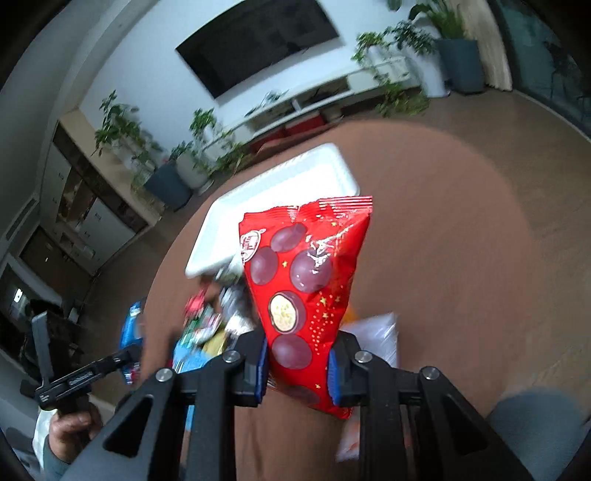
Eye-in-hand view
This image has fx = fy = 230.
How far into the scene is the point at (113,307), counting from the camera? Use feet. 6.3 feet
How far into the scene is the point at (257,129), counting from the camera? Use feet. 6.0 feet
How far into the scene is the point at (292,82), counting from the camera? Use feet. 5.2 feet
